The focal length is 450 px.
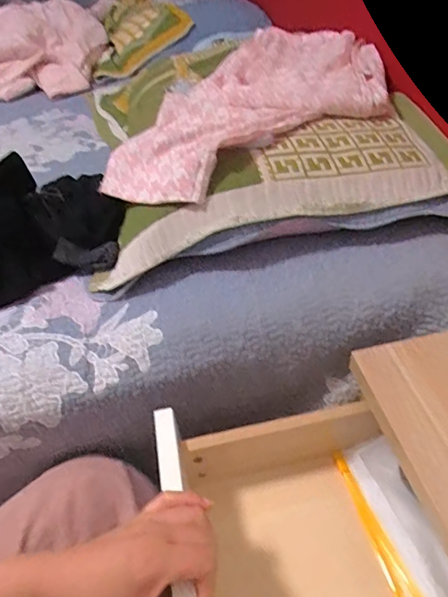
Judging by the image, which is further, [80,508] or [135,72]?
[135,72]

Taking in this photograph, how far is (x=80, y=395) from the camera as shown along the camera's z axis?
46.3cm

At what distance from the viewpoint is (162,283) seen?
1.712 ft

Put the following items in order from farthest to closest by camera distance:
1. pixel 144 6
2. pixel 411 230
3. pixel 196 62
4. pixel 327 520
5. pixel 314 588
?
pixel 144 6
pixel 196 62
pixel 411 230
pixel 327 520
pixel 314 588

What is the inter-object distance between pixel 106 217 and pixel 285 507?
0.383 meters

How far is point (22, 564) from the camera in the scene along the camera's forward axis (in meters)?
0.321

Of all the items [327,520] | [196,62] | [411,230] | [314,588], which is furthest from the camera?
[196,62]

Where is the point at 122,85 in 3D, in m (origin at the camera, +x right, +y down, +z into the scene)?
(-0.225, -0.475, 1.011)

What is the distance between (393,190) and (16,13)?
1.138 meters

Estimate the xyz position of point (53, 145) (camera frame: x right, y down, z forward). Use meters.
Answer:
(-0.333, -0.299, 0.886)

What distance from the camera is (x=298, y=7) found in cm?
189.8

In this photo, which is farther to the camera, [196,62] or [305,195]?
[196,62]

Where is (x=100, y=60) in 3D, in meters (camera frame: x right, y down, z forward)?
(-0.312, -0.600, 1.145)

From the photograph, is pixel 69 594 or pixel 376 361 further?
pixel 376 361

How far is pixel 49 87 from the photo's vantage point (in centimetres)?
107.1

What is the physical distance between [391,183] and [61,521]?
0.482 meters

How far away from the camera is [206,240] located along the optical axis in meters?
0.501

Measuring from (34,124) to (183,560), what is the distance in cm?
91.8

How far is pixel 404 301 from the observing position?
1.570ft

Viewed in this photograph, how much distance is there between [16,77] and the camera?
3.539ft

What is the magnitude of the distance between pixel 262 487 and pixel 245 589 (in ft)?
0.316

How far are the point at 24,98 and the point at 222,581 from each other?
111.0 cm

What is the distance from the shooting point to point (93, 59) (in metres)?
1.128
